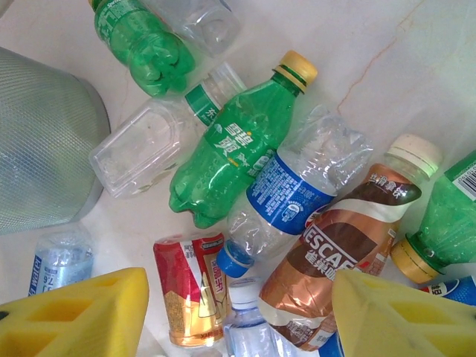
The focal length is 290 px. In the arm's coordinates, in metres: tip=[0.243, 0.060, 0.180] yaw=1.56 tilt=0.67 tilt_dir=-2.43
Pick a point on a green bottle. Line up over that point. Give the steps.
Green bottle: pixel (247, 132)
Going straight down, the gripper lands at: (320, 232)
Error right in the picture ≈ -0.053 m
Error up in the picture ≈ 0.071 m
Picture right, in the arm's axes = (cos(yaw), sin(yaw)) = (cos(1.56), sin(1.56)) = (0.011, 1.000)
Picture up, in the arm's axes = (-sin(yaw), cos(yaw)) = (-1.000, 0.011)
Move = error right · picture right + error up · picture up = -0.053 · (0.011, 1.000) + 0.071 · (-1.000, 0.011) = (-0.072, -0.052) m
New position = tip + move = (0.243, 0.060) + (-0.072, -0.052) = (0.171, 0.008) m
Distance to move = √((-0.072)² + (-0.052)²) = 0.089 m
Lined up before moving (within 0.02 m)? 0.089 ≥ 0.02, so no
